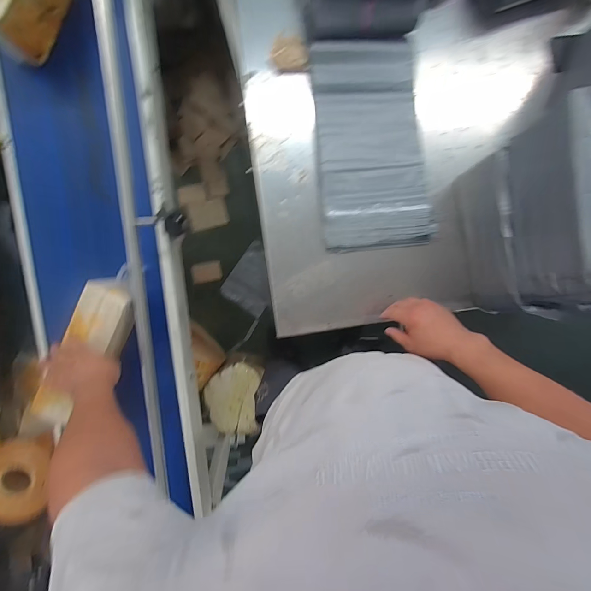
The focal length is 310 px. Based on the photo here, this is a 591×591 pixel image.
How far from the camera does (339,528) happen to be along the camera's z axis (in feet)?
0.67

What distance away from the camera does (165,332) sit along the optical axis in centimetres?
79.0

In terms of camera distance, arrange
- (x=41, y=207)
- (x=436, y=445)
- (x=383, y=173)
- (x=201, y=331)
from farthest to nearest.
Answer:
(x=201, y=331) → (x=41, y=207) → (x=383, y=173) → (x=436, y=445)

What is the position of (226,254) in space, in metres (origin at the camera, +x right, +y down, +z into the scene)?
(-0.318, -0.188, 1.425)

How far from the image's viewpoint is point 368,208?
65.2 centimetres

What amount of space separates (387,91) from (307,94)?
17.5 centimetres

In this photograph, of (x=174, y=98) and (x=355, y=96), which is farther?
(x=174, y=98)

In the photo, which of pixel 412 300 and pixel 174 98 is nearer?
pixel 412 300

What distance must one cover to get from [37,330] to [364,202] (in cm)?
84.1

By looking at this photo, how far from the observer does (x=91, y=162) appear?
2.381ft

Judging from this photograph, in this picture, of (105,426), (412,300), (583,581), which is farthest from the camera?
(412,300)

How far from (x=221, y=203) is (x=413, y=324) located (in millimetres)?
1159

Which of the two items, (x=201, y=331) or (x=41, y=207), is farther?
(x=201, y=331)

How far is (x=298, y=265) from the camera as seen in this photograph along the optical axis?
64.8 cm

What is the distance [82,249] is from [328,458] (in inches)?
31.35

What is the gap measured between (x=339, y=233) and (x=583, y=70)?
0.66 meters

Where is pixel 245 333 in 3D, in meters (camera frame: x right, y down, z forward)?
(-0.226, 0.176, 1.412)

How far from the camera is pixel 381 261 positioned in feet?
2.21

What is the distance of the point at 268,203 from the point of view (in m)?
0.64

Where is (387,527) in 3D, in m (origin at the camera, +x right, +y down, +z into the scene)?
(0.058, 0.146, 0.195)

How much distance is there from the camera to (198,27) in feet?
4.28

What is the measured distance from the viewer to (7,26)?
61.3 cm

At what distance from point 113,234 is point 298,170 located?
19.38 inches
